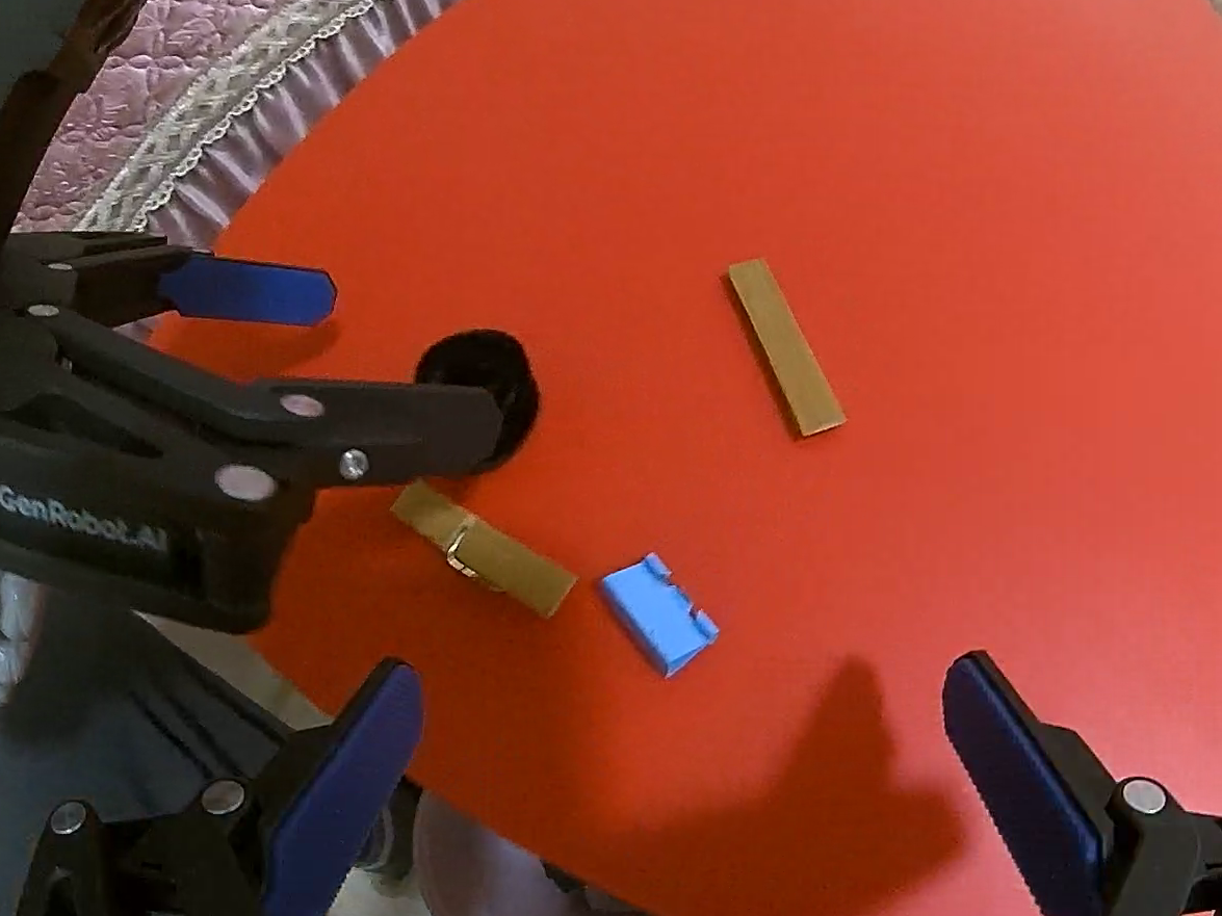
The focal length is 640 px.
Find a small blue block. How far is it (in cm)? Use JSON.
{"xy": [641, 593], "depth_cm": 14.4}
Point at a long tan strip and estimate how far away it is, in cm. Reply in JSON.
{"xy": [809, 395], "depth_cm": 16.1}
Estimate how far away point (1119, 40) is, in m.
0.230
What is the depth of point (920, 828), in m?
0.120
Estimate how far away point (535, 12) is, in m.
0.294
